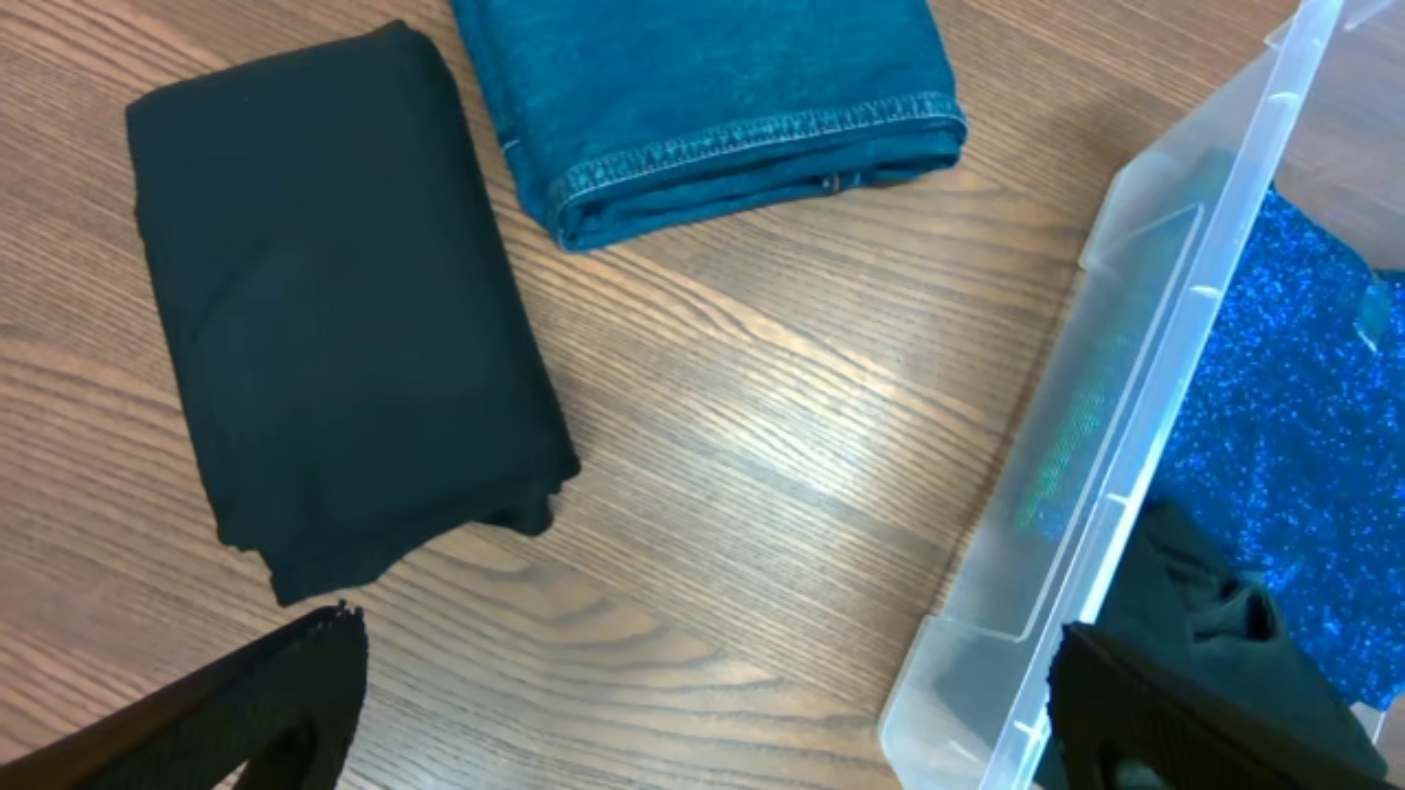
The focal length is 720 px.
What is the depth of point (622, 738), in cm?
34.0
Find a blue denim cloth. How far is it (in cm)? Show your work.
Location: (690, 110)
Edge pixels: (495, 125), (964, 125)
Span in the image = 964 - 495 = 469 px
Real span: about 22.2 cm
Distance from the camera = focal length * real span / span in the image = 720 * 22.2 / 469 = 34.1 cm
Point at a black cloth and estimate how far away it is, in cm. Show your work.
Location: (378, 426)
Edge pixels: (269, 57), (413, 547)
Span in the image = sqrt((413 - 269)^2 + (547 - 57)^2) = 511 px
Real span: about 22.7 cm
Distance from the camera = focal length * real span / span in the image = 720 * 22.7 / 511 = 32.0 cm
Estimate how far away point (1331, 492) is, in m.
0.33
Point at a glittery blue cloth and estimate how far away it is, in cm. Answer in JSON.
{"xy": [1280, 470], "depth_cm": 32.8}
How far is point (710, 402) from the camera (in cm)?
35.9
